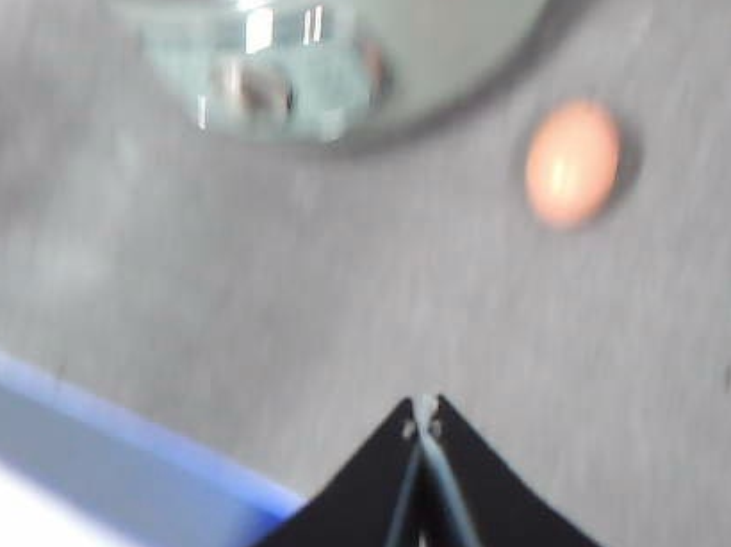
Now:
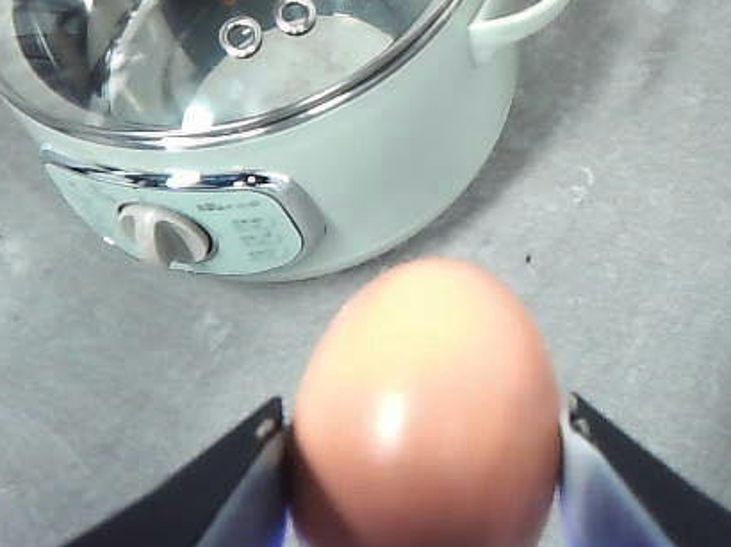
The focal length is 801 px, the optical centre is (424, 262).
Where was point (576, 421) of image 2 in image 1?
on the gripper
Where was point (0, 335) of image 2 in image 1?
[123, 217]
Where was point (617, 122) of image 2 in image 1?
out of view
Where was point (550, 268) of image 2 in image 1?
[614, 100]
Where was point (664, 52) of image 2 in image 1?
out of view
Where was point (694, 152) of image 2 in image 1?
out of view
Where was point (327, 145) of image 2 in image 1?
out of view
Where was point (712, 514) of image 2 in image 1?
on the gripper
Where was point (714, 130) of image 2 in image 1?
out of view
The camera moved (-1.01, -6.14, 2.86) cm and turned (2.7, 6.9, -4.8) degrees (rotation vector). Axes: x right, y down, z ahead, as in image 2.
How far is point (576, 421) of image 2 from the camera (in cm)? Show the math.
Same point in image 1: it moves with the camera, so can't triangulate
Estimated depth ≈ 11.9 cm
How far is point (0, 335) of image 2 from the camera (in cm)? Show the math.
Same point in image 1: (123, 217)
Lens distortion: small
Corrected for the turn = (123, 217) rotated by (-2.7, -6.9, 4.8) degrees = (12, 223)
Parallax in y = 223 - 335 = -112 px
Pixels from centre = 223 - 262 = -39 px
Depth = (focal length × move down - pixels from centre × move ahead) / parallax = (801 × (-6.14) - (-39) × 2.86) / (-112) = (-4918.14 - (-111.54)) / (-112) = -4806.6 / (-112) = 42.9 cm
